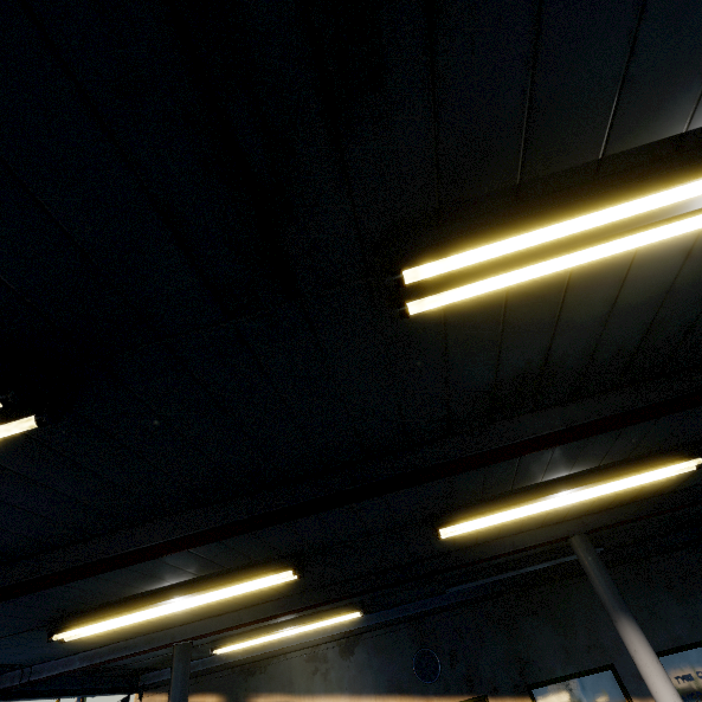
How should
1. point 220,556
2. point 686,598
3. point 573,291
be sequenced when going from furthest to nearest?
point 686,598, point 220,556, point 573,291

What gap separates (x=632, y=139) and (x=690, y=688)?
10280 millimetres

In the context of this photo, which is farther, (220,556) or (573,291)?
(220,556)

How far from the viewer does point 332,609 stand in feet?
23.4

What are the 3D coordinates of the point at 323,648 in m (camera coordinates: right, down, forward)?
(-0.60, 6.68, 8.44)

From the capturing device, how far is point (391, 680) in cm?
784

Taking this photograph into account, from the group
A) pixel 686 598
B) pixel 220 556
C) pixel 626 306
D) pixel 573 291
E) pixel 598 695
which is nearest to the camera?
pixel 573 291

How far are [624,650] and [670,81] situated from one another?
10056 millimetres

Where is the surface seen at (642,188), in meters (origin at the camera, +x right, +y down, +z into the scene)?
(1.15, -0.64, 1.50)

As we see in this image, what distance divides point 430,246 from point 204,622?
22.3 ft

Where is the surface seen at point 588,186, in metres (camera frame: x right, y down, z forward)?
(0.95, -0.65, 1.51)

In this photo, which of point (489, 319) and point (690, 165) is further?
point (489, 319)

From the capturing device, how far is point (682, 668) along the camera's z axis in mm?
7098

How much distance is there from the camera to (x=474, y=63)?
1.19 metres

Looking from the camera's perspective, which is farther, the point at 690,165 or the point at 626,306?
the point at 626,306

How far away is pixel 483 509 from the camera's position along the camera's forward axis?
4.16 metres

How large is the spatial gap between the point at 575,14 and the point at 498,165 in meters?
0.44

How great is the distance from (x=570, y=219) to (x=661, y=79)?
1.64ft

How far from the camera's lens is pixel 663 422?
358 cm

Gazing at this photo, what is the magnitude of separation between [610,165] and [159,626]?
24.7 feet

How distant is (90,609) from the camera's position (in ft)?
14.4

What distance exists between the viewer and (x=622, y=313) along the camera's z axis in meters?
2.24

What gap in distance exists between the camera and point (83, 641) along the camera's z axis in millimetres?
5428
